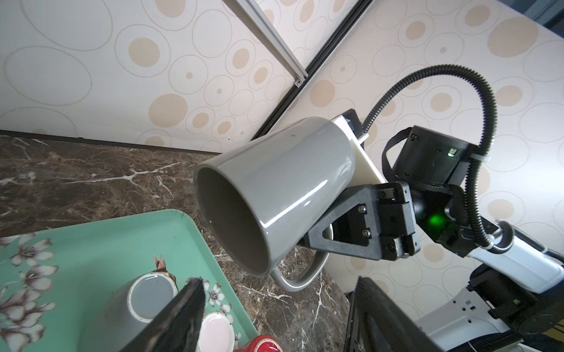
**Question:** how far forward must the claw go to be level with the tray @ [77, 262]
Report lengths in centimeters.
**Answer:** Roughly 13.5 cm

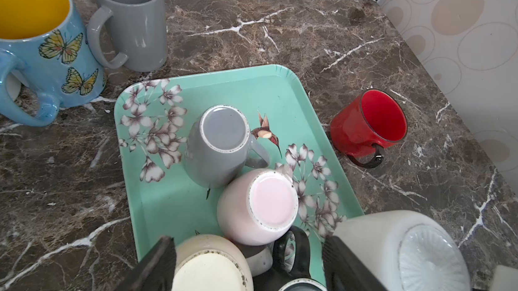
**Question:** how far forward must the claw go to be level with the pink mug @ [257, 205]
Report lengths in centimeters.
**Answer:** Roughly 8.1 cm

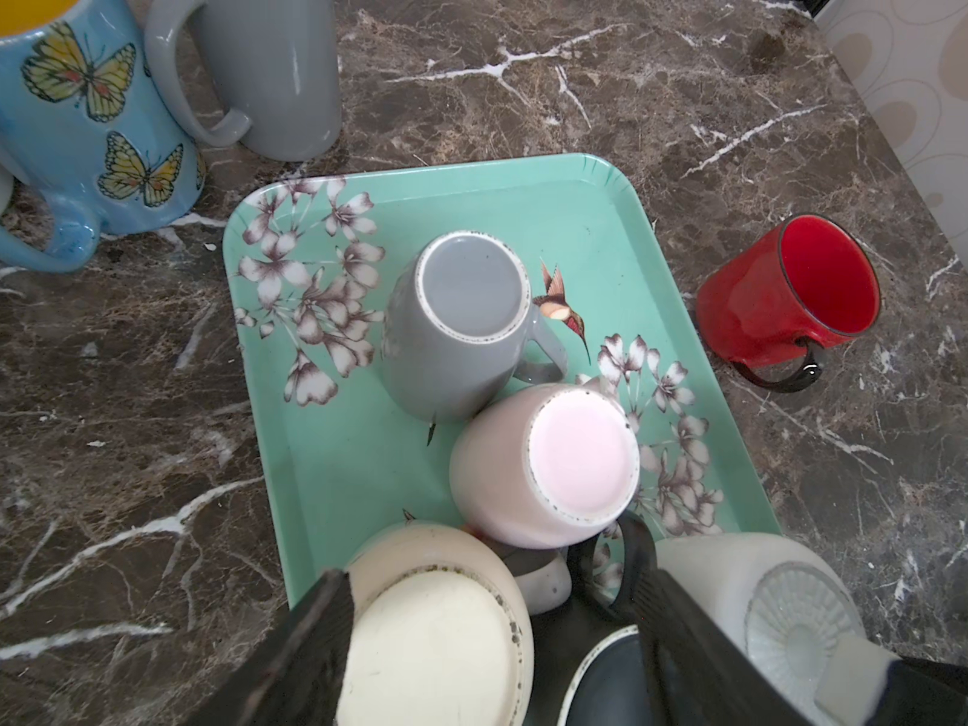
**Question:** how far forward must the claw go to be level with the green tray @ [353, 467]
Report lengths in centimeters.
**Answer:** Roughly 12.5 cm

